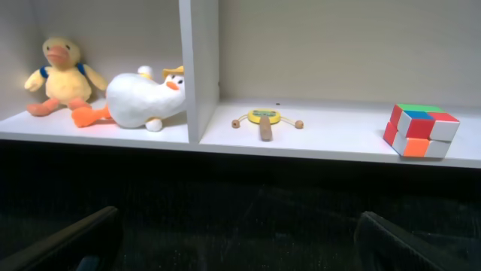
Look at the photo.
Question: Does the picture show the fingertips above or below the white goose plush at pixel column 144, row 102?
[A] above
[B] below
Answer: [B] below

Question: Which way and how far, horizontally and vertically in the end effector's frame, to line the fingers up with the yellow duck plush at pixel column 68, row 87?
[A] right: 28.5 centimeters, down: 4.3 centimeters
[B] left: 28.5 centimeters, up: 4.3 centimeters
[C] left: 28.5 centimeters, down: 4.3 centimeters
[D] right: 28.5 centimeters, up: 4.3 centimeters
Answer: [C] left: 28.5 centimeters, down: 4.3 centimeters

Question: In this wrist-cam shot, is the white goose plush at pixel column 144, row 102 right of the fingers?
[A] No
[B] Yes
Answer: [A] No

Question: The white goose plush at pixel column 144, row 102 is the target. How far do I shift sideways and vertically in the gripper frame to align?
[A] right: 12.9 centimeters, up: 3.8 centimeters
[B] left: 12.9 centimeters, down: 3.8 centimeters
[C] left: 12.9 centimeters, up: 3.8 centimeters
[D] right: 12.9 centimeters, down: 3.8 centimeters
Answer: [B] left: 12.9 centimeters, down: 3.8 centimeters

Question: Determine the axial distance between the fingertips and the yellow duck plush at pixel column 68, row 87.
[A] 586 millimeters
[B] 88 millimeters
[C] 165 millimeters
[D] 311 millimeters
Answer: [D] 311 millimeters

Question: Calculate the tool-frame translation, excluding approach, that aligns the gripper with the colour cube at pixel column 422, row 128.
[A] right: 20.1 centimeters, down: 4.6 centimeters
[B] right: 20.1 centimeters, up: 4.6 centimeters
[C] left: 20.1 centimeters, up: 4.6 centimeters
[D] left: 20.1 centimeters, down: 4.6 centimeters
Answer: [A] right: 20.1 centimeters, down: 4.6 centimeters

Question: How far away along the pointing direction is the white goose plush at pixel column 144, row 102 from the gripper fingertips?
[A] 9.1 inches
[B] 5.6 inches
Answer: [A] 9.1 inches

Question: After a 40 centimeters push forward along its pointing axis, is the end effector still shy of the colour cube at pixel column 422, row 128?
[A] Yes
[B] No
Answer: [B] No

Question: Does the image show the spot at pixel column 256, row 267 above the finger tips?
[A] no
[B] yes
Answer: [A] no

